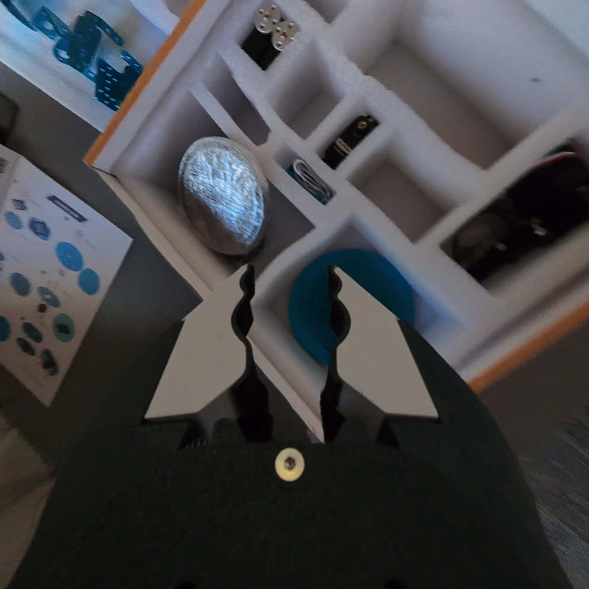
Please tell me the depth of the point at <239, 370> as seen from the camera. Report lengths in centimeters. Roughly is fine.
Estimated at 7 centimeters.
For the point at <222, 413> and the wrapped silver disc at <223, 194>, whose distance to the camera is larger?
The farther one is the wrapped silver disc at <223, 194>.
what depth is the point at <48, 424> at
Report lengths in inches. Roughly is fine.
I'd say 14 inches.
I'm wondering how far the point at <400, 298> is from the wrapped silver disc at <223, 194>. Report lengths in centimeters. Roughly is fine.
Around 19 centimeters.
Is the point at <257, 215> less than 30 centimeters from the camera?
yep
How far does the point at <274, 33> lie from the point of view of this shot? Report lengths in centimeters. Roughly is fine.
About 19 centimeters.
